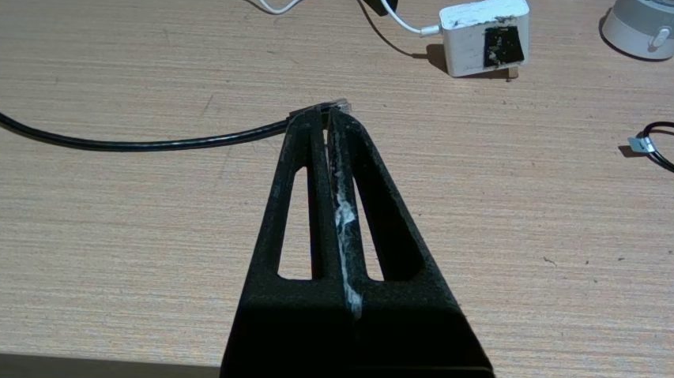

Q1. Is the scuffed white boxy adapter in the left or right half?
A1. right

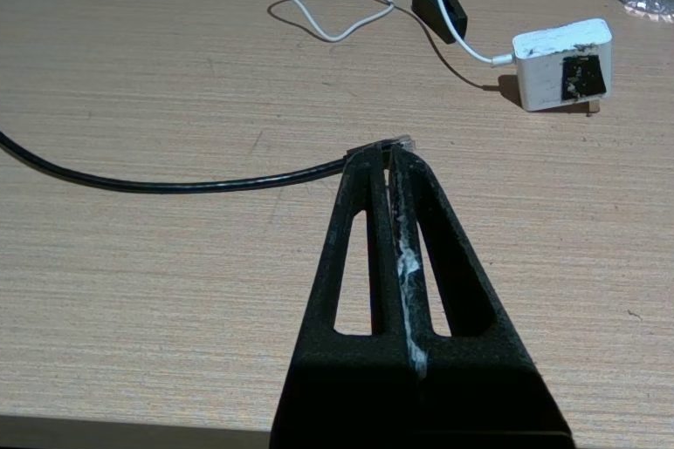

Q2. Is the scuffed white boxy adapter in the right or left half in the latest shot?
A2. right

